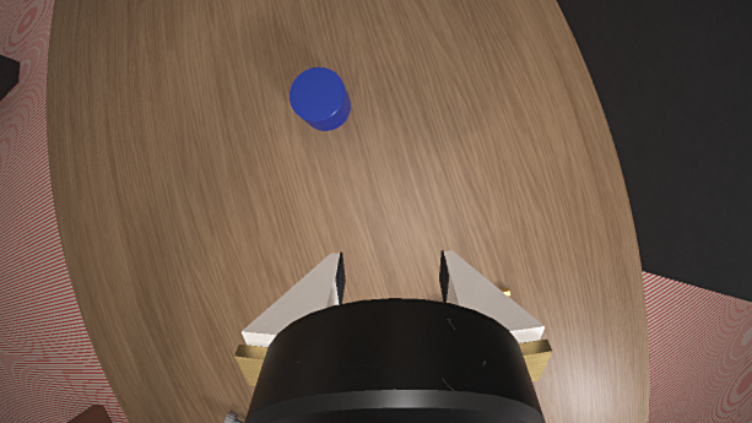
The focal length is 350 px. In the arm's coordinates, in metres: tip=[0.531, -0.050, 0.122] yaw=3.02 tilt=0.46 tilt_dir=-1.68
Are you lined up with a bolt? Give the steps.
Bolt: pixel (233, 421)
Where the gripper would land: (392, 232)
Error right in the image ~ -0.160 m
Error up in the image ~ -0.196 m
Image right, in the arm's axes = (cos(yaw), sin(yaw)) = (cos(3.02), sin(3.02)) = (-0.993, 0.121)
Image up, in the arm's axes = (-sin(yaw), cos(yaw)) = (-0.121, -0.993)
Move = error right * image right + error up * image up = -0.160 * (-0.993, 0.121) + (-0.196) * (-0.121, -0.993) = (0.183, 0.175) m
Goal = tip + move = (0.531, -0.050) + (0.183, 0.175) = (0.714, 0.125) m
Distance to move = sqrt(0.183**2 + 0.175**2) = 0.253 m
Lined up (within 0.02 m)? 0.253 >= 0.02, so no
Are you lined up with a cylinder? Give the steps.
Cylinder: pixel (320, 98)
Where the gripper would land: (392, 232)
Error right in the image ~ -0.051 m
Error up in the image ~ 0.102 m
Image right, in the arm's axes = (cos(yaw), sin(yaw)) = (cos(3.02), sin(3.02)) = (-0.993, 0.121)
Image up, in the arm's axes = (-sin(yaw), cos(yaw)) = (-0.121, -0.993)
Move = error right * image right + error up * image up = -0.051 * (-0.993, 0.121) + 0.102 * (-0.121, -0.993) = (0.038, -0.107) m
Goal = tip + move = (0.531, -0.050) + (0.038, -0.107) = (0.569, -0.157) m
Distance to move = sqrt(0.038**2 + (-0.107)**2) = 0.114 m
Lined up (within 0.02 m)? 0.114 >= 0.02, so no
